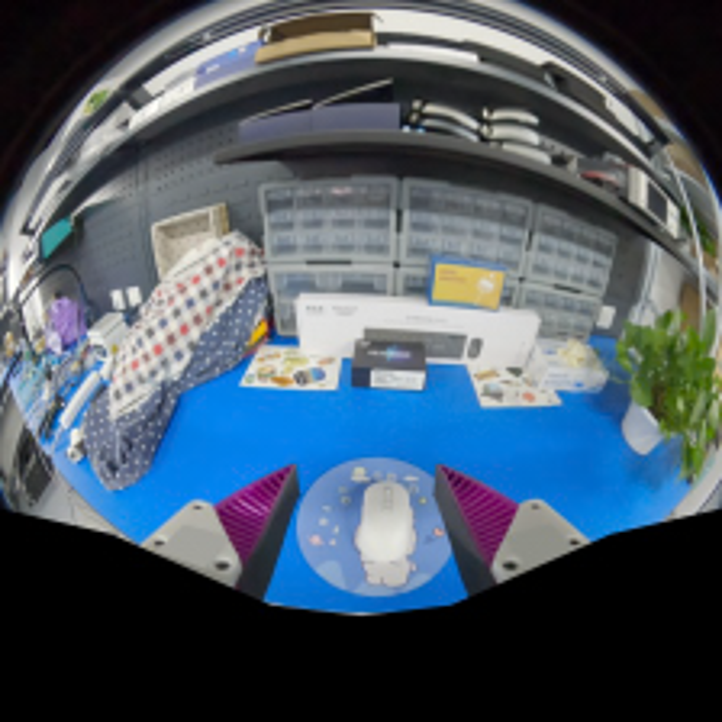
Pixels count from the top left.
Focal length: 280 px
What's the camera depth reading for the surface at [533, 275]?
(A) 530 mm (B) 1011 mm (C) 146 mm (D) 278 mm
A

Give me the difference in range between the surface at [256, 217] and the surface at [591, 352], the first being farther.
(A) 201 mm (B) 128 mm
B

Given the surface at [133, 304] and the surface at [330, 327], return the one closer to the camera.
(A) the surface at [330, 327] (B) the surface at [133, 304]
A

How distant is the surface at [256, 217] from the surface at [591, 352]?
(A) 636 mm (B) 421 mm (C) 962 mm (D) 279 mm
C

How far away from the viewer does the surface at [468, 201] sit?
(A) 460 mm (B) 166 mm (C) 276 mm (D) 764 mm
A

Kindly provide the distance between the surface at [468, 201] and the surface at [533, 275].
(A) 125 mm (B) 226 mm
B

